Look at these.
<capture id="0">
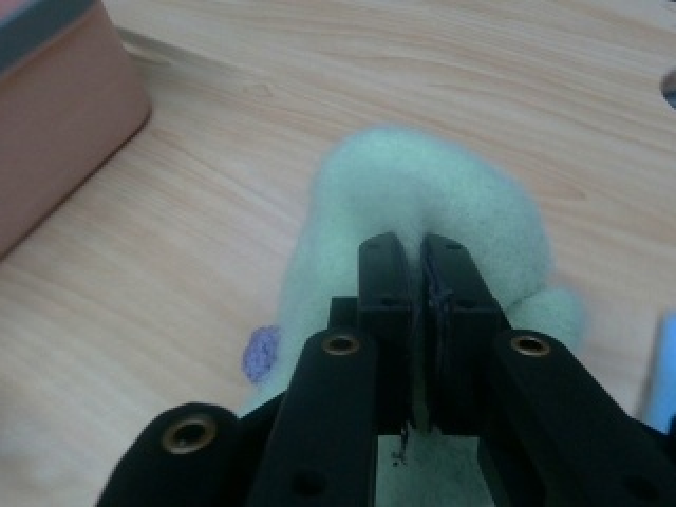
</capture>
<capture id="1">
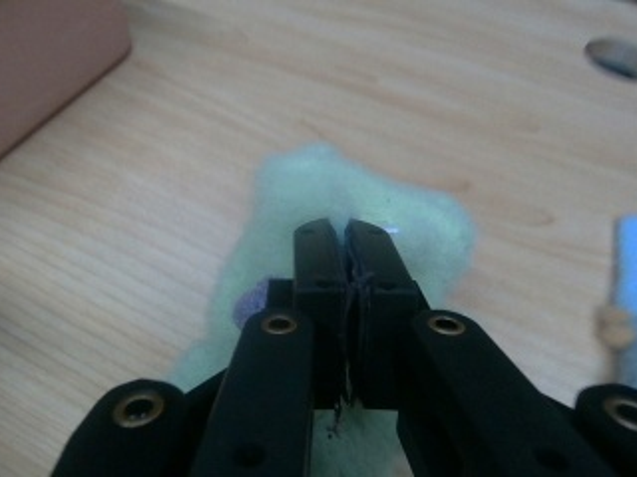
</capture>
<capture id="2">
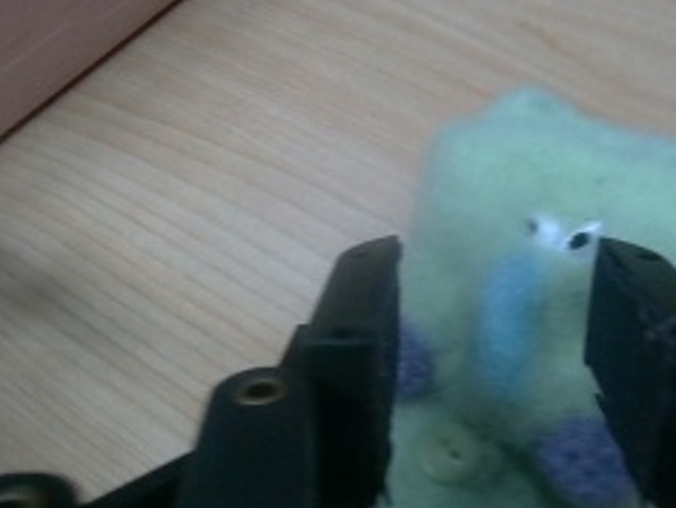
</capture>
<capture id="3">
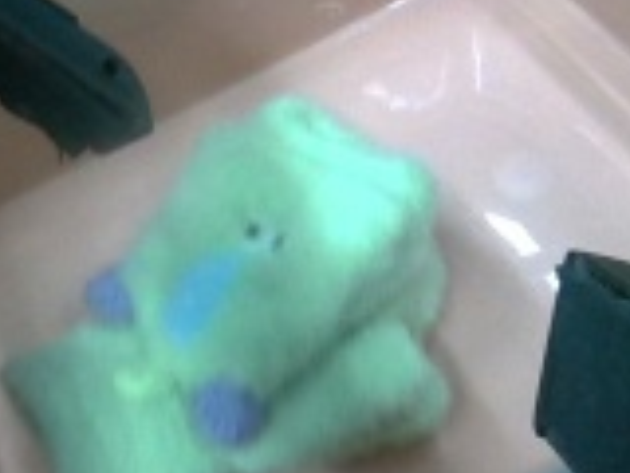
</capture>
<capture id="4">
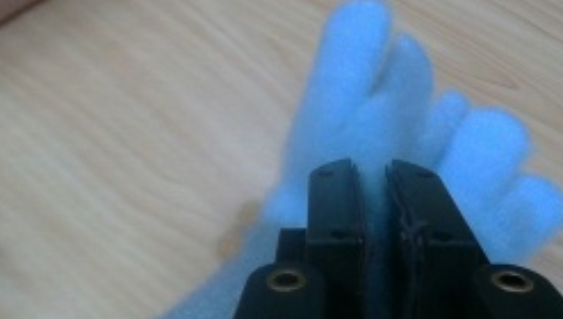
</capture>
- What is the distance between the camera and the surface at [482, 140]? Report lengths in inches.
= 5.1
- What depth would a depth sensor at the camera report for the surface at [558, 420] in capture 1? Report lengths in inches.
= 2.1
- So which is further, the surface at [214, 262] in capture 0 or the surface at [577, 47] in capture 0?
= surface at [577, 47] in capture 0
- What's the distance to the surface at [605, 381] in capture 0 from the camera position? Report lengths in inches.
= 6.9
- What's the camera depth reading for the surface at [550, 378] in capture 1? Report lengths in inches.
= 6.9
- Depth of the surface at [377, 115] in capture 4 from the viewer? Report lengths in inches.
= 5.3
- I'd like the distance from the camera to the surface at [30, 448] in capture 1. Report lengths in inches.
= 5.7
